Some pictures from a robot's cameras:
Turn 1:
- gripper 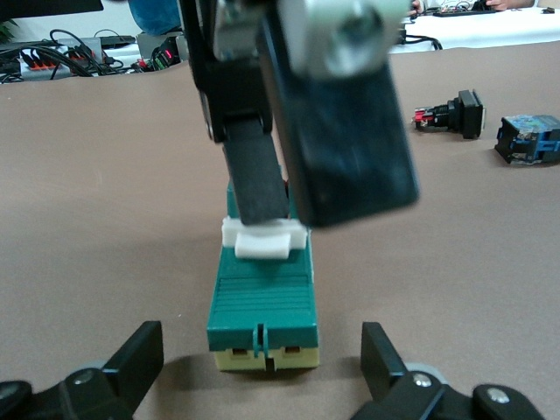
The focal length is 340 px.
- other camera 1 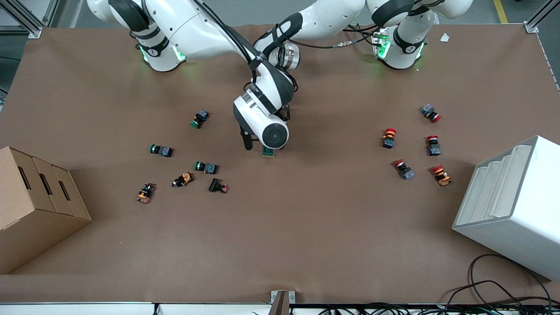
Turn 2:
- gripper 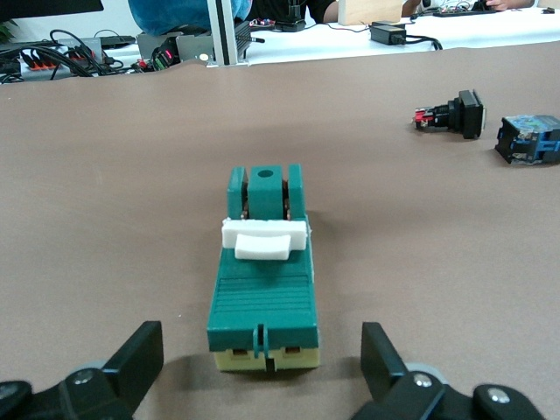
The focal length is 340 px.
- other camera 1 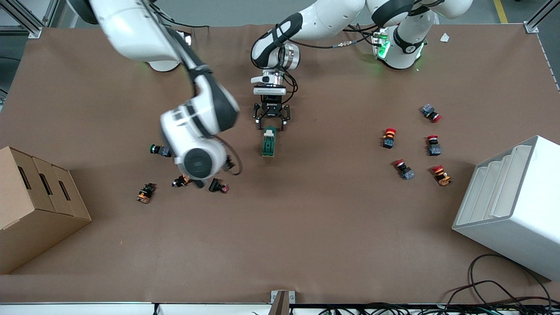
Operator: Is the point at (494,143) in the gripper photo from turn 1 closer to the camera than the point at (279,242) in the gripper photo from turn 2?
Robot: No.
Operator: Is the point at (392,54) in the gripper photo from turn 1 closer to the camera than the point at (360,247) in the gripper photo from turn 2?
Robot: No.
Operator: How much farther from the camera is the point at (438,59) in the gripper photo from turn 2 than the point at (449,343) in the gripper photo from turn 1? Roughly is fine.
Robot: 45 cm.
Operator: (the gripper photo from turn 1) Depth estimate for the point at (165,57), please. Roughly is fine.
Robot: 70 cm.
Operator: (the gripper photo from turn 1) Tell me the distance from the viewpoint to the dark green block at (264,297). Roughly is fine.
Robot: 14 cm.
